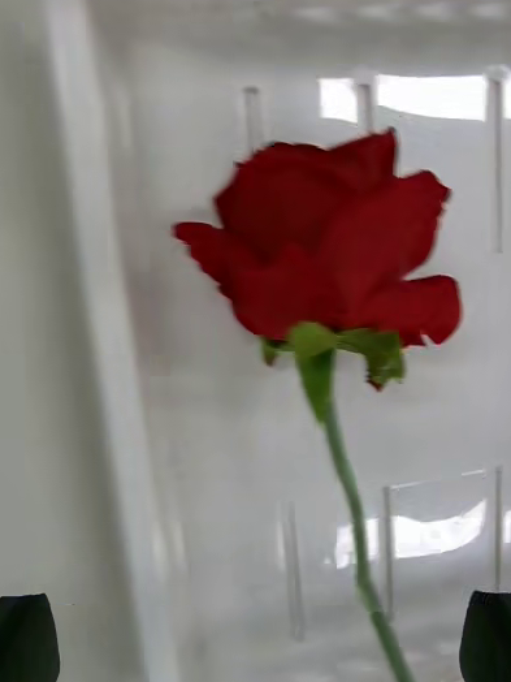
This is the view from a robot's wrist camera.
Q1. Could you estimate how far point (148, 663) is from the camera?
A1. Along the camera's viewing axis, point (148, 663) is 20.5 cm out.

Q2. How far into the scene is point (278, 630), counting from the camera?
A2. Relative to the camera, point (278, 630) sits at a depth of 24.6 cm.

Q3. Range to point (48, 182)?
A3. Point (48, 182) appears at a camera distance of 20.6 cm.

Q4. Let me know the depth of point (121, 581).
A4. The estimated depth of point (121, 581) from the camera is 23.4 cm.

Q5. Depth comparison between point (314, 121) and point (314, 155): which is farther?
A5. Comparing point (314, 155) and point (314, 121), the more distant object is point (314, 121).

